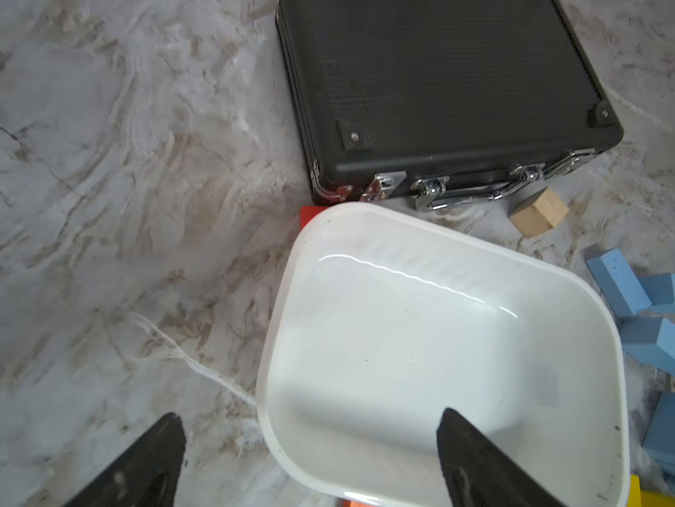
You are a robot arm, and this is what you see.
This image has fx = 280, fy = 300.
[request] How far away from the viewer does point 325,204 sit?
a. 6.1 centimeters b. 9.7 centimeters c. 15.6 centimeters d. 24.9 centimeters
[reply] d.
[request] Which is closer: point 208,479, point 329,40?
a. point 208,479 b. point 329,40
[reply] a.
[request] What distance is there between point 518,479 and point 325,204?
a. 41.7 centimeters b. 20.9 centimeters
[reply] b.
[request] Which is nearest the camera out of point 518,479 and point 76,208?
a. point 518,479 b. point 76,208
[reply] a.
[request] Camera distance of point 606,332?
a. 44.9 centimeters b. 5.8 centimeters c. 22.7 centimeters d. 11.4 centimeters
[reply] c.
